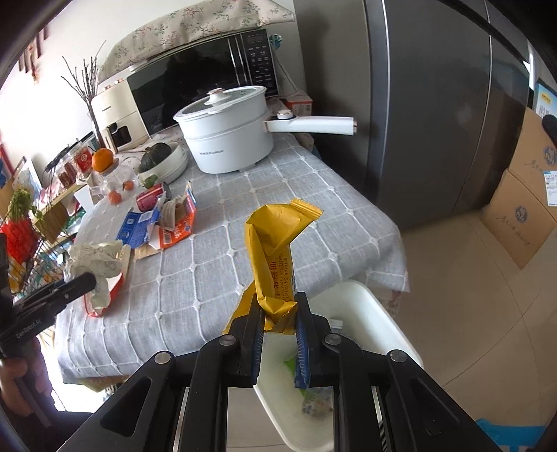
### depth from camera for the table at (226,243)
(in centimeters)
Around 35.5cm.

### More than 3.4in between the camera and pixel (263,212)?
Yes.

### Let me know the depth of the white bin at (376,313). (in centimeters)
Approximately 29.8cm.

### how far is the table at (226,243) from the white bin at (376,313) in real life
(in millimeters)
My estimate is 269mm.

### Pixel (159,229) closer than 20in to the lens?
Yes.

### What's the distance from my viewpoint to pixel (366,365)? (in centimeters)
Maybe 6.1cm.

